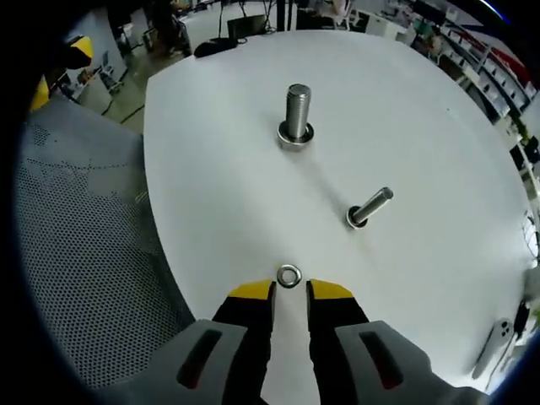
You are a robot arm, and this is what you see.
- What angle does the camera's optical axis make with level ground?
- Roughly 68°.
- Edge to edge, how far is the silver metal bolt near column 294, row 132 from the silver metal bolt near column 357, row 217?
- Roughly 7 cm.
